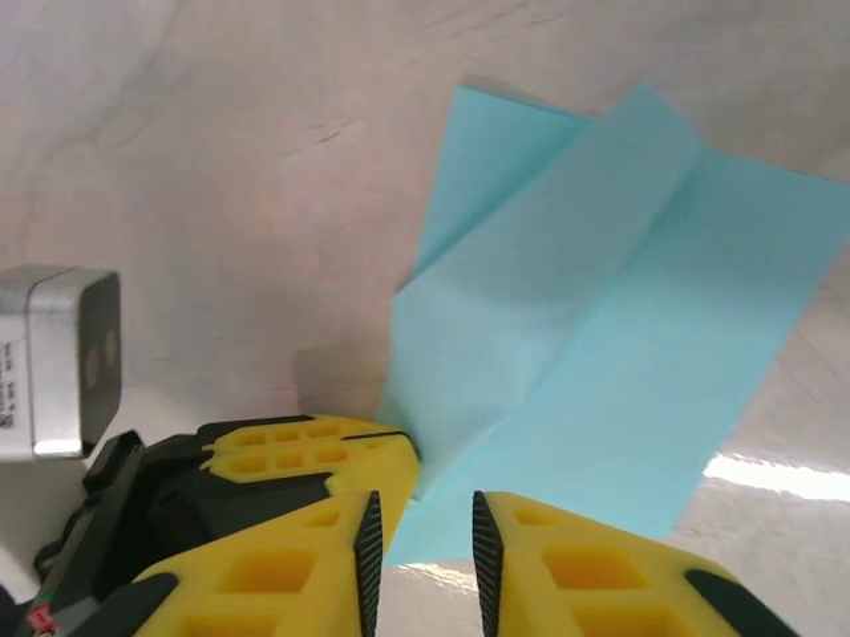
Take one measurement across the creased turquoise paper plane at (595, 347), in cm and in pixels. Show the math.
True span ≈ 9.7 cm
Endpoints: (402, 290), (751, 394)
Span in pixels = √((751 − 402)² + (394 − 290)²) = 364 px
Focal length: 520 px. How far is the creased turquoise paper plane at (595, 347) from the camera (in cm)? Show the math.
Distance = focal length × true span / span in pixels = 520 × 9.7 / 364 = 13.9 cm
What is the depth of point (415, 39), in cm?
13.9
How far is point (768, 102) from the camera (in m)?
0.105
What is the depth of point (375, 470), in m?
0.154
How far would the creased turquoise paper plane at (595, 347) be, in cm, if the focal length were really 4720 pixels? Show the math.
Distance = focal length × true span / span in pixels = 4720 × 9.7 / 364 = 125.8 cm
